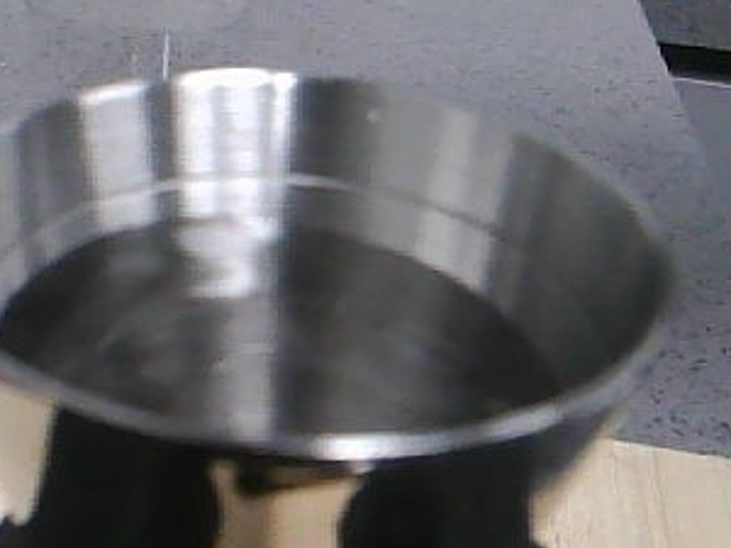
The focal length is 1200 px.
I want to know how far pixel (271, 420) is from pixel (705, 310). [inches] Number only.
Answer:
13.3
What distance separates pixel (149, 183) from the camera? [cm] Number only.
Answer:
10.9
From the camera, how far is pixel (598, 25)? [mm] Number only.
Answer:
647
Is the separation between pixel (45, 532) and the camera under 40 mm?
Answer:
Nope.
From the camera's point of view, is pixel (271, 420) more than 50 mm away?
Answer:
Yep.
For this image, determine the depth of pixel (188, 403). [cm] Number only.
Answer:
10.5
